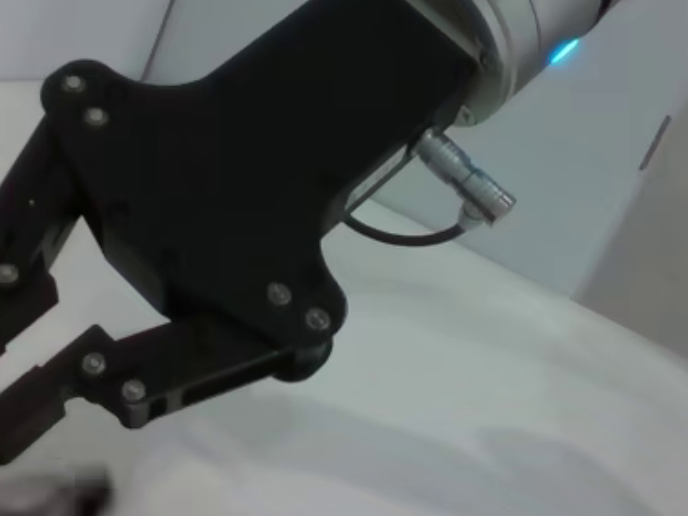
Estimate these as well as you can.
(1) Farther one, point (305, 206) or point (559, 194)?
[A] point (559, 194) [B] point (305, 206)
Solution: [A]
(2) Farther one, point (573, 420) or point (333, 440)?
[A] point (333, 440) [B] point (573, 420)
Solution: [B]
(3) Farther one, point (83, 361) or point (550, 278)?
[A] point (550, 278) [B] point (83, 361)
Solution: [A]
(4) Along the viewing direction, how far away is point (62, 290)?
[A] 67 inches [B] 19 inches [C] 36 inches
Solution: [B]
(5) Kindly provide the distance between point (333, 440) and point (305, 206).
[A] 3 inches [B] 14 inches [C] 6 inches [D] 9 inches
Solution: [D]
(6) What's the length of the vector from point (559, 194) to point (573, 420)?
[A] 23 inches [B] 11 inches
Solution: [B]
